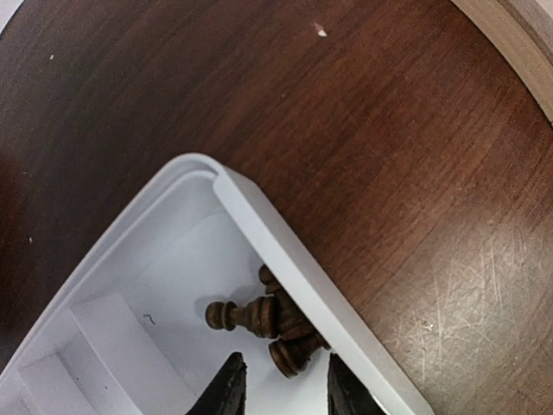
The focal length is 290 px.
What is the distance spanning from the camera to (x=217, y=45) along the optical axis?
4.56 inches

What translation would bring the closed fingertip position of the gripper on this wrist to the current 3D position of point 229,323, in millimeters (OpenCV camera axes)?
(-22, -11, 13)

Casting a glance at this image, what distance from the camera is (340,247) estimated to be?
0.354 ft

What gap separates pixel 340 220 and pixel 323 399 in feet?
0.247

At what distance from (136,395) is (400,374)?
0.346ft

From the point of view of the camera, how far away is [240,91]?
11.4cm

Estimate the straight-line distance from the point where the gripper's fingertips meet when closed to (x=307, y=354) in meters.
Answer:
0.008

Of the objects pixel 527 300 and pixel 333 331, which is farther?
pixel 527 300

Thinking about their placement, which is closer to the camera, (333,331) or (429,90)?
(333,331)

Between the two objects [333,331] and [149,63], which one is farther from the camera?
[149,63]

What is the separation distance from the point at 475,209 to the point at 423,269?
0.033 meters

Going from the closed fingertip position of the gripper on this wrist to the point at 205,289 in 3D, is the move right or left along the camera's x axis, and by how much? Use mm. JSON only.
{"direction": "left", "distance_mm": 33}

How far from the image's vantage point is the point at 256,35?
11.3 centimetres

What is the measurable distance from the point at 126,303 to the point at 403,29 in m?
0.176

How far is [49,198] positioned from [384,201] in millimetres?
176

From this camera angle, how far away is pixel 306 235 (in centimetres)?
11.0

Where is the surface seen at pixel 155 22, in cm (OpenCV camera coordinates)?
(-6.9, -10.4, 12.2)

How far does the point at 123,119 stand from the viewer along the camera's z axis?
0.403 feet

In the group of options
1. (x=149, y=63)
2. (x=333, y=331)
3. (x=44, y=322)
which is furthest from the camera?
(x=149, y=63)

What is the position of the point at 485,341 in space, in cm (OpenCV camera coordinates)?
(8.8, 5.5, 9.8)

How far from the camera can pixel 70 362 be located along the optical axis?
124 millimetres

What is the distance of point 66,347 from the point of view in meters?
0.124

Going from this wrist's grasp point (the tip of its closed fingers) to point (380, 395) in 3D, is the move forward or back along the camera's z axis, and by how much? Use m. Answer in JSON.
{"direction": "back", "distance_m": 0.029}

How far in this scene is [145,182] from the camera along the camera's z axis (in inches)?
4.74

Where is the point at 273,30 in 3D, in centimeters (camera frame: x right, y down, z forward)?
(-0.5, -8.3, 11.2)

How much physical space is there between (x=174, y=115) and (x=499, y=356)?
0.185 meters

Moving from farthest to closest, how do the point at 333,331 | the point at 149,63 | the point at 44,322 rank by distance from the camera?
the point at 149,63 > the point at 44,322 > the point at 333,331
